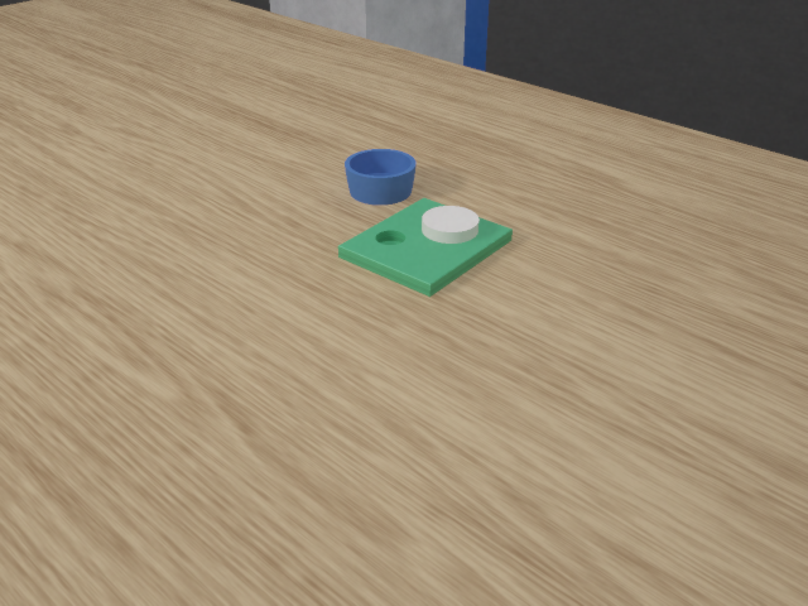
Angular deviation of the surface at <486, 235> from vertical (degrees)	89
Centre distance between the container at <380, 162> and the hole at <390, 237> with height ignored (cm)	8.3
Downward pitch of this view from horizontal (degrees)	33
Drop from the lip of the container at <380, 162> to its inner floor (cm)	1.6
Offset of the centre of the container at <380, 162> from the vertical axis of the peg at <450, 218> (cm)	8.6
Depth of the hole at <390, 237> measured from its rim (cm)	0.7
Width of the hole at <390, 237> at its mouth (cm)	1.9
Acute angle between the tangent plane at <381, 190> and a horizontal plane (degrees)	82
